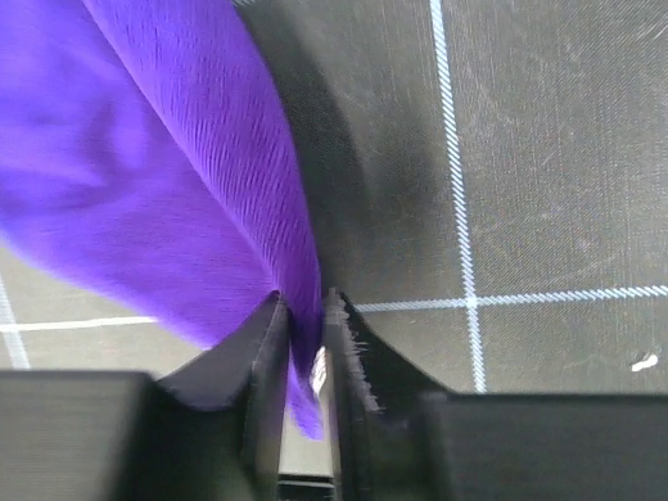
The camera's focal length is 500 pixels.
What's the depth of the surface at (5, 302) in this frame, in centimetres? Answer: Approximately 23.1 cm
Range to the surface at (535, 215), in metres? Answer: Approximately 0.152 m
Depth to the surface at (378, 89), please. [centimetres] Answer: Approximately 15.6 cm
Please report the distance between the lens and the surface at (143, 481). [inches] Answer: Approximately 1.3 in
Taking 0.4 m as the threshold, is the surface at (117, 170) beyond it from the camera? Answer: No
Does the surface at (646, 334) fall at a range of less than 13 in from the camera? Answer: Yes
